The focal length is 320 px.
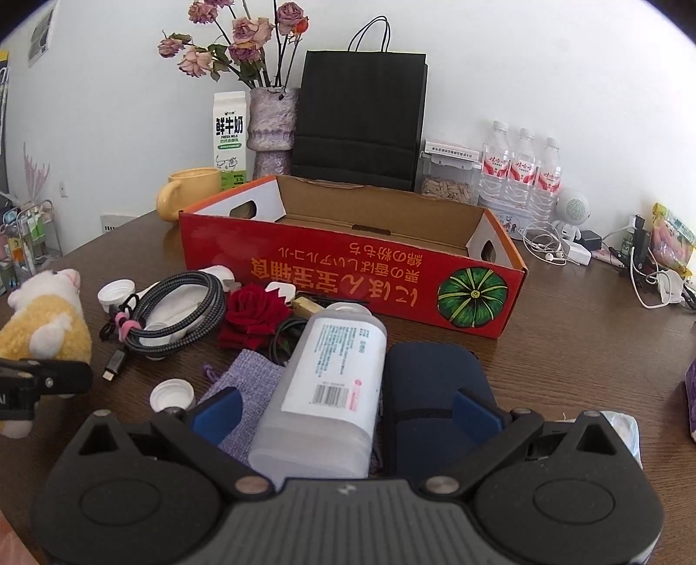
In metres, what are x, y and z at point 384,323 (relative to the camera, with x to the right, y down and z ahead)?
(0.031, 0.008, 0.278)

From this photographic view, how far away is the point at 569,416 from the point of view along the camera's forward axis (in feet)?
0.646

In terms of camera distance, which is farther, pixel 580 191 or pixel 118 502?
pixel 580 191

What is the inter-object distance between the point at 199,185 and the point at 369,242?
0.360 metres

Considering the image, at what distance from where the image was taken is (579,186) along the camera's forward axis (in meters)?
0.560

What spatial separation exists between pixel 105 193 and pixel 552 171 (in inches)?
58.42

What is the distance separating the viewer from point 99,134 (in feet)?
2.743

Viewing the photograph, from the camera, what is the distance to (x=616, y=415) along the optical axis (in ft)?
0.603

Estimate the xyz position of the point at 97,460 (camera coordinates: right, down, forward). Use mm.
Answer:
(-56, 33, 50)

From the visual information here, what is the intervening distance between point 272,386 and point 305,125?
1.940 ft

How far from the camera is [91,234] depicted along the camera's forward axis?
1109 millimetres

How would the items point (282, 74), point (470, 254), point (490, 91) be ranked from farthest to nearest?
1. point (282, 74)
2. point (490, 91)
3. point (470, 254)

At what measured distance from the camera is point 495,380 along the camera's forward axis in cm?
22.9

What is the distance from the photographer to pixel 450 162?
1.712 ft

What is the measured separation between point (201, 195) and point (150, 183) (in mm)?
656

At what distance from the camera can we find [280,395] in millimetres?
117

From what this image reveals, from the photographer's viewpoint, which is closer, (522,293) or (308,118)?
(522,293)

